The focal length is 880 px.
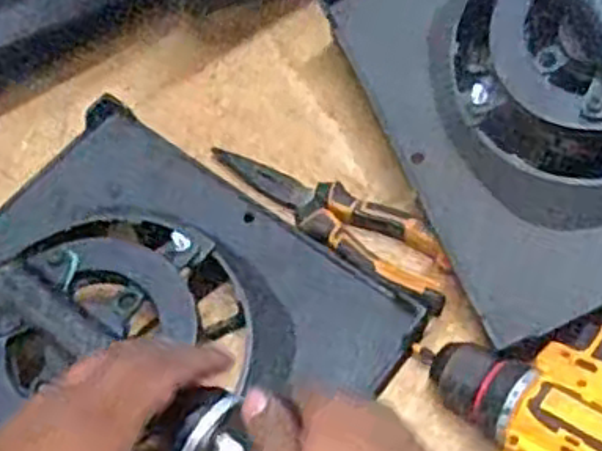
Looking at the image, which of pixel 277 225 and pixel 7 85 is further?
pixel 7 85

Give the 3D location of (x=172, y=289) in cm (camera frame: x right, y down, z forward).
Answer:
(-8.0, 4.0, 56.2)

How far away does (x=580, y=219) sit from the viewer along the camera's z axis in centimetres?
58.0

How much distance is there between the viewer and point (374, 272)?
23.53 inches

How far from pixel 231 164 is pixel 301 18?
0.152 m

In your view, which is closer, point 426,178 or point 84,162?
point 426,178

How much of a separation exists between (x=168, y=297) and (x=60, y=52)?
25.3cm

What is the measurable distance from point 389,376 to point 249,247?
136 millimetres

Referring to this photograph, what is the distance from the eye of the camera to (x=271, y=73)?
2.346 feet

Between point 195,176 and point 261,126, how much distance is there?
0.226ft

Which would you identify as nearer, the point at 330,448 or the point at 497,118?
the point at 330,448

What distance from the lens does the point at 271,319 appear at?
1.946ft

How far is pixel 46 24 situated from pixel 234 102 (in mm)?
151

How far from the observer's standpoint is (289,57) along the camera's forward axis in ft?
2.361

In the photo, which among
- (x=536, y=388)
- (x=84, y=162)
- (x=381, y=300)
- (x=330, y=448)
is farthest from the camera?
(x=84, y=162)

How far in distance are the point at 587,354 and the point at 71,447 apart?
0.303 metres

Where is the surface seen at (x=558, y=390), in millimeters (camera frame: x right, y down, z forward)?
(151, 97, 507)

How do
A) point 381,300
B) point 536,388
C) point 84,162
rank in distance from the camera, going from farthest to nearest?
point 84,162, point 381,300, point 536,388

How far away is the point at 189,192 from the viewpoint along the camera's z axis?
2.160ft

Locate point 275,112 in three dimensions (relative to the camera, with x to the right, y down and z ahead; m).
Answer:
(-0.019, -0.089, 0.698)

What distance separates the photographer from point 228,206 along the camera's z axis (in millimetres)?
649

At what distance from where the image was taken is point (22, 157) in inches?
27.84

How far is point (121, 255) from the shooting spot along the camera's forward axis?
1.872ft
